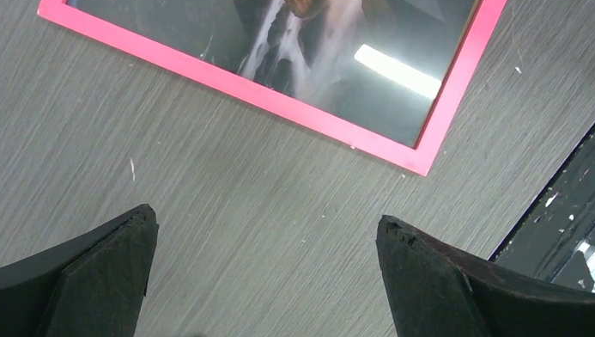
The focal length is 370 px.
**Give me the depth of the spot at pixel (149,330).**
41.1 cm.

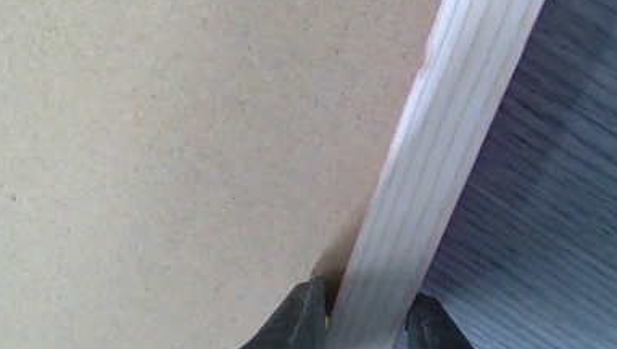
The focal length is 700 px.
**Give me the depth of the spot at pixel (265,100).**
14.7 cm.

